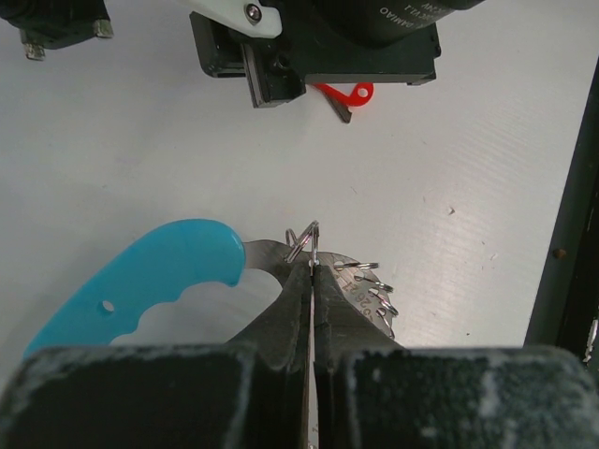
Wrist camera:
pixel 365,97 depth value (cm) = 25.1
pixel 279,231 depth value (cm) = 23.0
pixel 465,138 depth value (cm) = 25.9
